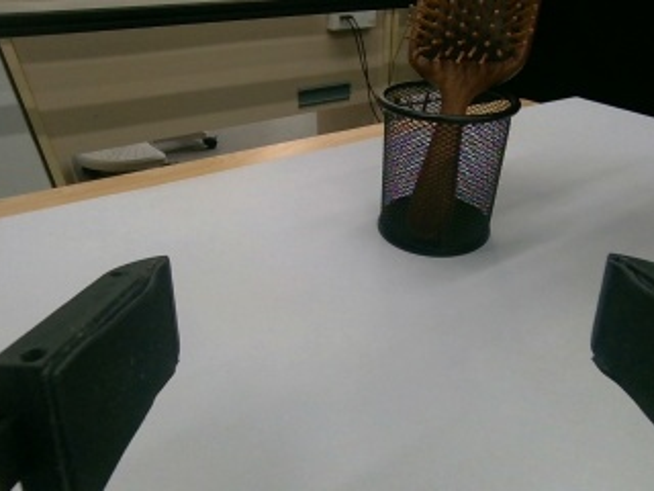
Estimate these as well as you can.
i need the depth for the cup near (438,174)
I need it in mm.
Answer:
Estimated at 274 mm.
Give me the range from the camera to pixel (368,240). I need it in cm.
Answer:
The depth is 32.2 cm.
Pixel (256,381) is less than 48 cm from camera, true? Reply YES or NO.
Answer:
YES.
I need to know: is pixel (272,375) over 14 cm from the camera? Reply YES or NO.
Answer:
YES.
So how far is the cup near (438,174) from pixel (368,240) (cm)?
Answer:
Straight line: 7.3 cm.
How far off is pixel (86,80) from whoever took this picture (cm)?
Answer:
Depth: 122.9 cm.
